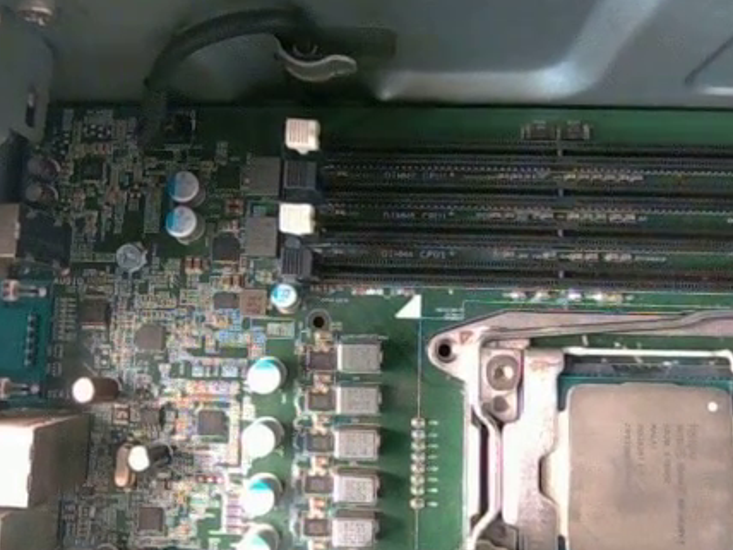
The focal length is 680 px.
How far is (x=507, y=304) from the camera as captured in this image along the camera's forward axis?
170 millimetres

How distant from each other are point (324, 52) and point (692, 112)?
0.315 ft

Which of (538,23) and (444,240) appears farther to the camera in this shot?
(444,240)

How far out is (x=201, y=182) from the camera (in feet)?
0.578

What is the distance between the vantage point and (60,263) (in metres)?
0.173

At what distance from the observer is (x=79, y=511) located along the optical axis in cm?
17.0

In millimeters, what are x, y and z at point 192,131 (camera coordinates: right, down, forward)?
(-46, -38, 178)

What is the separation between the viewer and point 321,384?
170 millimetres

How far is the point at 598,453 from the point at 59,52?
0.504ft

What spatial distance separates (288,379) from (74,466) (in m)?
0.056

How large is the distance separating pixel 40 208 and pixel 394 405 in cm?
10.5

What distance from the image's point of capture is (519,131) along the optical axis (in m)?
0.174

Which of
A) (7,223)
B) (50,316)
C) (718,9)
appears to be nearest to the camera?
(718,9)

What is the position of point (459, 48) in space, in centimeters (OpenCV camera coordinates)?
(2.2, -5.3, 15.7)

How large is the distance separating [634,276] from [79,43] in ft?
0.462

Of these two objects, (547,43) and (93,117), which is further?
(93,117)

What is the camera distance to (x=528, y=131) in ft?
0.571

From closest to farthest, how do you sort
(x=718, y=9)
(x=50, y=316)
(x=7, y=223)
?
(x=718, y=9)
(x=7, y=223)
(x=50, y=316)

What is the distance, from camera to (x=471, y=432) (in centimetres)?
16.3

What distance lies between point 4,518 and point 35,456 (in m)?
0.015

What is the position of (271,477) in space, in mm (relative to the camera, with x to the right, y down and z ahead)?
(-23, 49, 166)

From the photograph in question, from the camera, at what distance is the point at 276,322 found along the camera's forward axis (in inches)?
6.78

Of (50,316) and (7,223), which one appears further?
(50,316)
